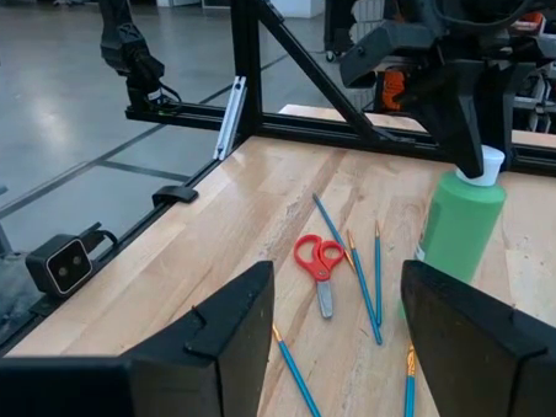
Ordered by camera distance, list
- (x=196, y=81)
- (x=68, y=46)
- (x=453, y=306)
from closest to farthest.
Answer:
(x=453, y=306), (x=196, y=81), (x=68, y=46)

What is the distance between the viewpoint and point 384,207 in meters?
0.529

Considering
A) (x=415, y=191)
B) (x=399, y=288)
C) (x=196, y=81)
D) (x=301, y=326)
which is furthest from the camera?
(x=196, y=81)

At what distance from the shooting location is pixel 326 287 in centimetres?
40.3

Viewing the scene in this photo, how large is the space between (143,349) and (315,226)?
441 mm

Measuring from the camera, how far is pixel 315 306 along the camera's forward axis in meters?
0.387

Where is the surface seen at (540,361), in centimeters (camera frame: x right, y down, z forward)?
(3.7, 2.2, 5.4)

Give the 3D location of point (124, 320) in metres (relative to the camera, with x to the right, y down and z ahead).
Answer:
(-0.145, 0.106, 0.383)

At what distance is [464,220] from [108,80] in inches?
178.20

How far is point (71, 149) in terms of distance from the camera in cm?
282.9

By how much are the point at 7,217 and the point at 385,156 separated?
216.7 centimetres

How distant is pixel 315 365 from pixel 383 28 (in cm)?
26.1

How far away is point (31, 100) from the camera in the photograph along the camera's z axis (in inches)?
146.25

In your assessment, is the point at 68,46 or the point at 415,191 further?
the point at 68,46

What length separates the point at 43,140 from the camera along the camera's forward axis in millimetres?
2960

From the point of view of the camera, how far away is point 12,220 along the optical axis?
2103mm

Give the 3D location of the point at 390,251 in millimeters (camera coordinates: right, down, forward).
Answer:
(131, 50, 452)

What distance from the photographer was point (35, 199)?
2272mm

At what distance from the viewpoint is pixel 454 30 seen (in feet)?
0.817

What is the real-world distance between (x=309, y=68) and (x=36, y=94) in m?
4.055

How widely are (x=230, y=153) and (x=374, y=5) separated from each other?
226.0 centimetres

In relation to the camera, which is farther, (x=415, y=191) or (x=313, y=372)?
(x=415, y=191)
